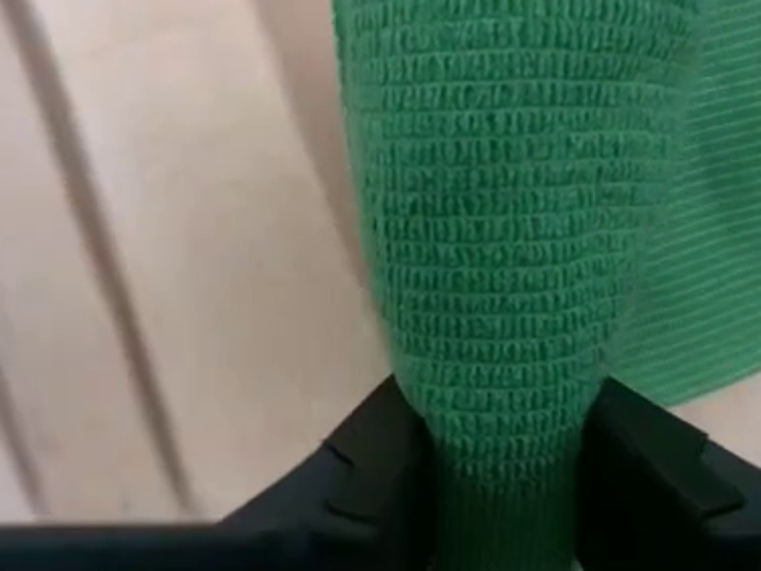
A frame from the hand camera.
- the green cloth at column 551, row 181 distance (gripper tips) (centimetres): 4.5
